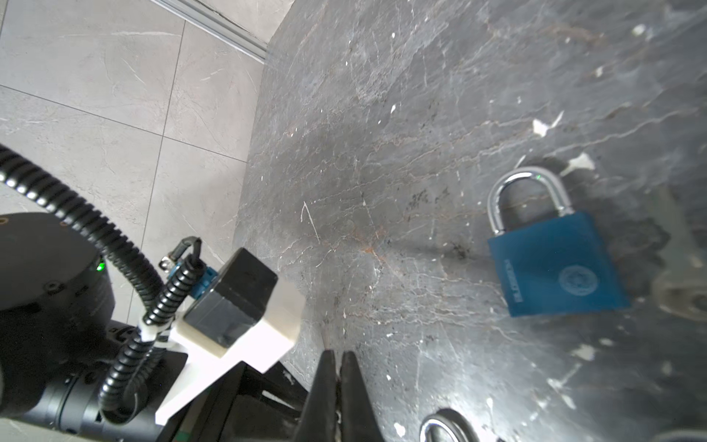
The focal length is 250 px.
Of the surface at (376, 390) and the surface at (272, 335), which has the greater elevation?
the surface at (272, 335)
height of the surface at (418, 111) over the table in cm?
about 0.0 cm
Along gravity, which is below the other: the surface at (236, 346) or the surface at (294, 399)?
the surface at (294, 399)
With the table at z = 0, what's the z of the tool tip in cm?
about 8.1 cm
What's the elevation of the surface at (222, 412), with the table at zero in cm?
about 9.8 cm
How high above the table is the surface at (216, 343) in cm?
about 11.4 cm
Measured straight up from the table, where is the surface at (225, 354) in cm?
about 10.9 cm
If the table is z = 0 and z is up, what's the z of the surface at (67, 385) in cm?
about 17.0 cm
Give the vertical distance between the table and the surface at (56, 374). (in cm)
about 17.6 cm
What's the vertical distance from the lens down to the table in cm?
about 14.2 cm
